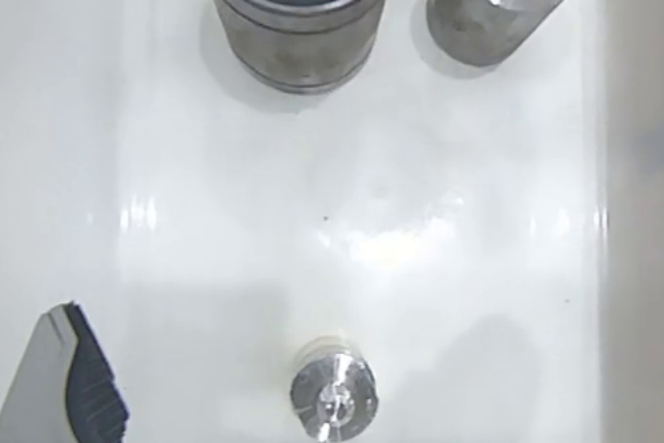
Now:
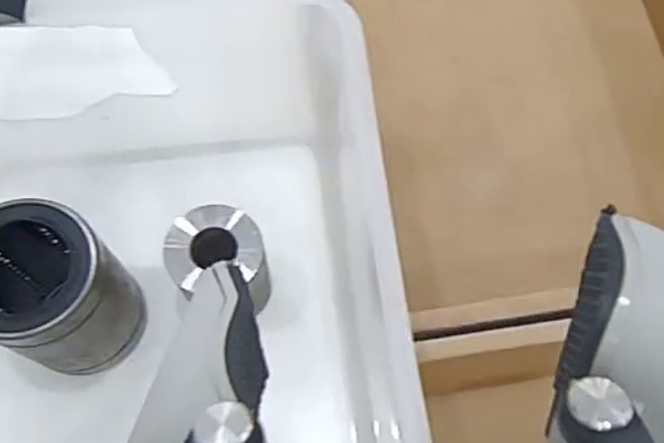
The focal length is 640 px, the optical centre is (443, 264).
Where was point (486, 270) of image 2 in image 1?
out of view
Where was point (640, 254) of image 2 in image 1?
moved
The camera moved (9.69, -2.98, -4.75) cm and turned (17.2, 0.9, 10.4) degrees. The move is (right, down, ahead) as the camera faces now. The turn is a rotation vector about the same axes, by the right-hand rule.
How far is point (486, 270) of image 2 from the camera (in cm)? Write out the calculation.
Match in image 1: out of view, so can't triangulate
Depth ≈ 31.5 cm
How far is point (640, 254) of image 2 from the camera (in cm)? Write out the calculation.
Match in image 1: it moved, so can't triangulate
Depth ≈ 10.4 cm
